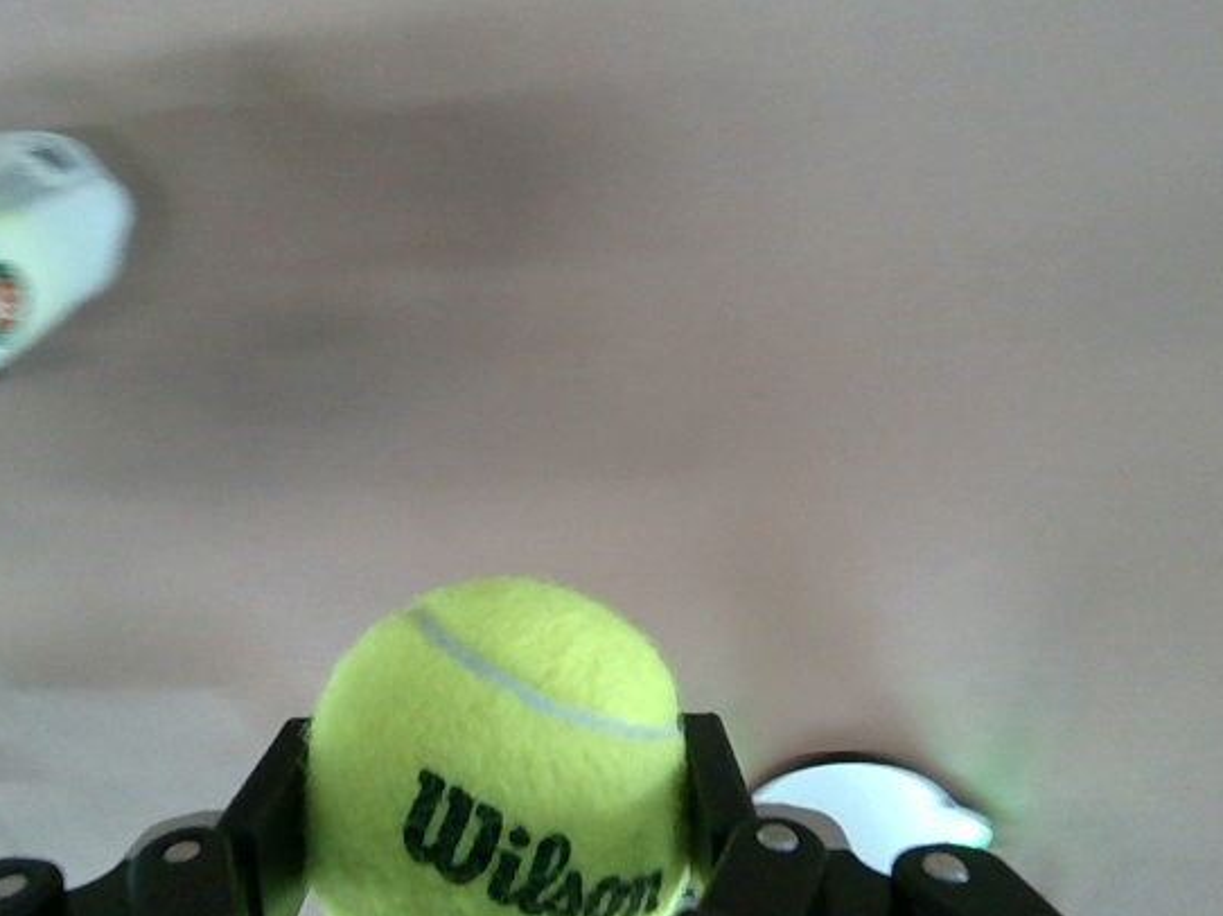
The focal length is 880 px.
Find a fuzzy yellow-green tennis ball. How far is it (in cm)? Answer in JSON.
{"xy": [497, 750], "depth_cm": 12.3}
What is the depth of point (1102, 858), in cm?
64.0
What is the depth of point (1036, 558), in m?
0.50
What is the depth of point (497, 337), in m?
0.46
